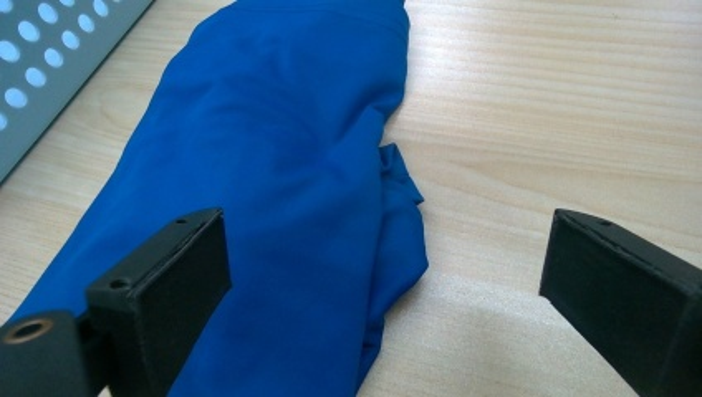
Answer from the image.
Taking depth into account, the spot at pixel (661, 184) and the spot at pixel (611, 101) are 46 mm apart.
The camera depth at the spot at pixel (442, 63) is 193 mm.
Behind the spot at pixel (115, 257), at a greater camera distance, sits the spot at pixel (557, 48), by 61 mm.
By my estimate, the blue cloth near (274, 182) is 131 mm from the camera.
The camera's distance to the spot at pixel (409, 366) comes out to 122 mm.
